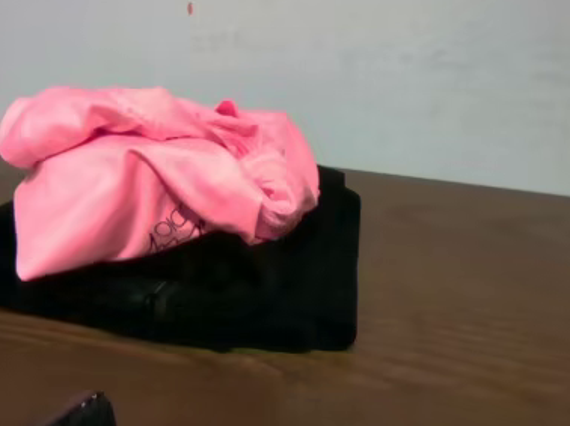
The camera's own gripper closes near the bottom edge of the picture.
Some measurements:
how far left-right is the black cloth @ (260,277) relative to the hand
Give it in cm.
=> It's 5.4 cm to the left.
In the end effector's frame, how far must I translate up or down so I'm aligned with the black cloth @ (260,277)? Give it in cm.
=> The gripper should go 9.8 cm down.
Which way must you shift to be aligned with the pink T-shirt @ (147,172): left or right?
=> Left, that's it.
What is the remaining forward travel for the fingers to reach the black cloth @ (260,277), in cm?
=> Something like 21.8 cm.
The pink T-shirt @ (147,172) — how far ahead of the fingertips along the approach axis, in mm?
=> 198 mm in the pointing direction.
